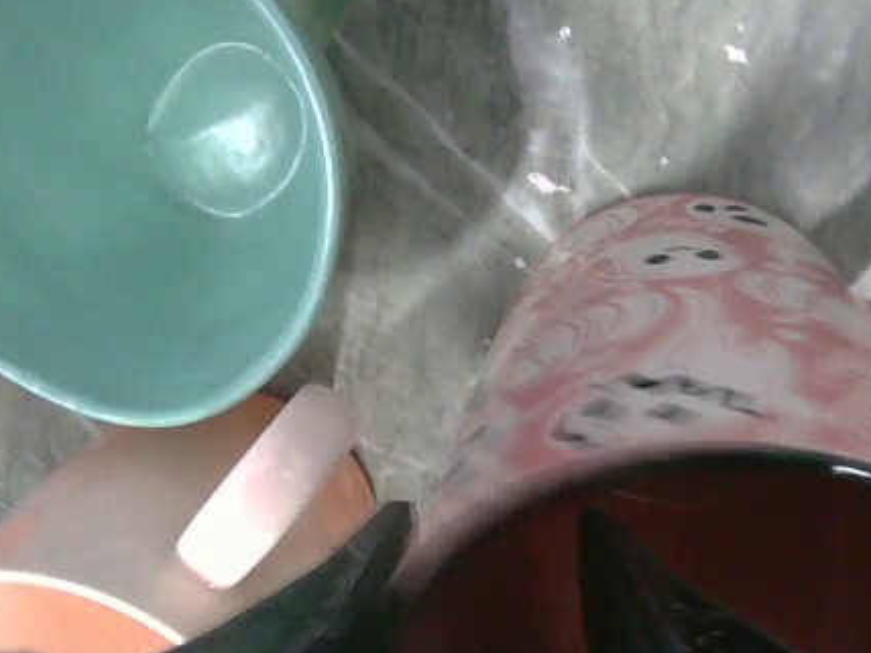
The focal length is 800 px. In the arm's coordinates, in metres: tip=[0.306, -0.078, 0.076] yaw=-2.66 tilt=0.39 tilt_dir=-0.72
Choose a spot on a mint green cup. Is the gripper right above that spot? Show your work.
Mint green cup: pixel (102, 171)
Spot straight below the gripper: (511, 522)
Gap right in the image ≈ -0.100 m
Gap up in the image ≈ 0.053 m
Image right, in the arm's axes = (cos(yaw), sin(yaw)) = (cos(-2.66), sin(-2.66)) = (-0.886, -0.463)
Image up, in the arm's axes = (-sin(yaw), cos(yaw)) = (0.463, -0.886)
Move = gap right × image right + gap up × image up = -0.100 × (-0.886, -0.463) + 0.053 × (0.463, -0.886) = (0.113, -0.001) m
Target = tip + move = (0.306, -0.078) + (0.113, -0.001) = (0.419, -0.079) m
Distance to move = √(0.113² + (-0.001)²) = 0.113 m
Lined up (within 0.02 m)? 0.113 ≥ 0.02, so no
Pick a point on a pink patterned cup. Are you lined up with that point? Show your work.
Pink patterned cup: pixel (690, 381)
Spot straight below the gripper: (511, 522)
Gap right in the image ≈ 0.027 m
Gap up in the image ≈ 0.047 m
Image right, in the arm's axes = (cos(yaw), sin(yaw)) = (cos(-2.66), sin(-2.66)) = (-0.886, -0.463)
Image up, in the arm's axes = (-sin(yaw), cos(yaw)) = (0.463, -0.886)
Move = gap right × image right + gap up × image up = 0.027 × (-0.886, -0.463) + 0.047 × (0.463, -0.886) = (-0.002, -0.054) m
Target = tip + move = (0.306, -0.078) + (-0.002, -0.054) = (0.304, -0.132) m
Distance to move = √((-0.002)² + (-0.054)²) = 0.054 m
Lined up (within 0.02 m)? 0.054 ≥ 0.02, so no
